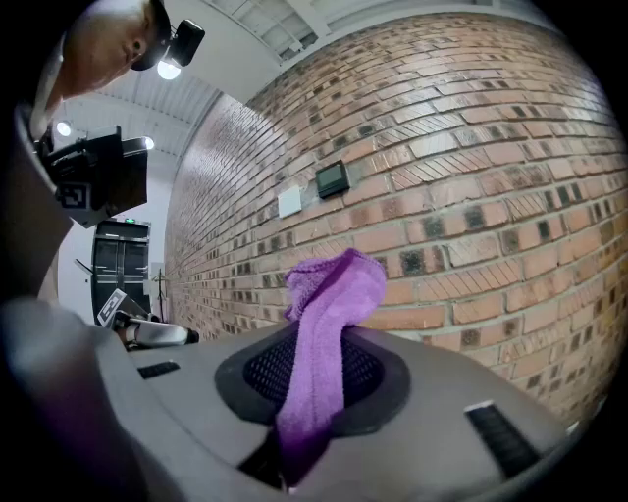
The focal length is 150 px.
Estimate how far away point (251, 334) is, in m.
0.07
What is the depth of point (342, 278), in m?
0.10
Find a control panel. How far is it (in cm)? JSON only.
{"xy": [334, 178], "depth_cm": 37.5}
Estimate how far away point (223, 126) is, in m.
1.08
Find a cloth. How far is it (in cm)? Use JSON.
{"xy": [329, 323], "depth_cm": 8.4}
